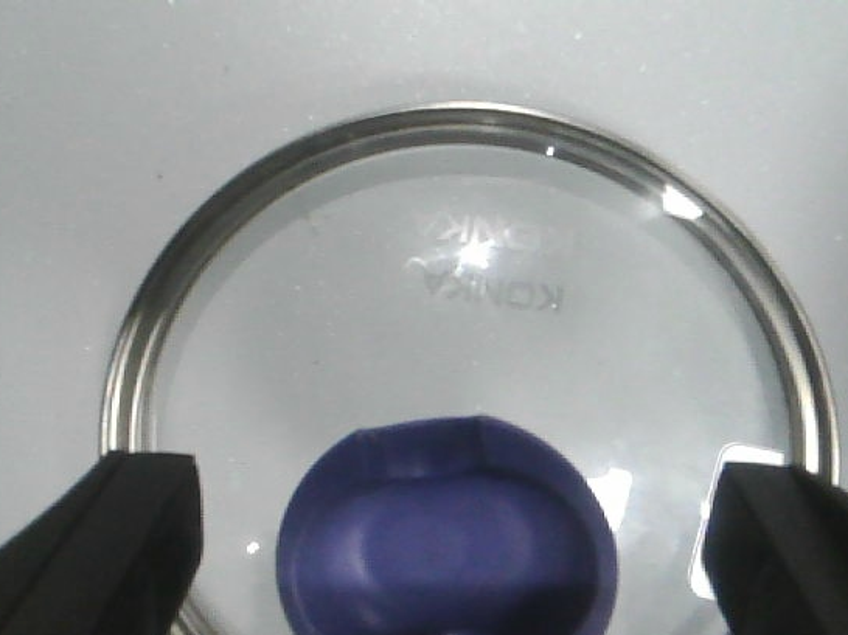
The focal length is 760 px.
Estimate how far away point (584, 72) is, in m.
0.177
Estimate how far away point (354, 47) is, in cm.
17.9
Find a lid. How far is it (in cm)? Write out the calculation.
Location: (440, 263)
Edge pixels: (103, 421), (833, 427)
Size in the image = √((833 − 103)² + (427 − 421)²) = 730 px
Physical size ≈ 18.1 cm
Depth = focal length × physical size ÷ size in the image = 760 × 18.1 ÷ 730 = 18.8 cm
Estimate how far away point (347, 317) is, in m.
0.190
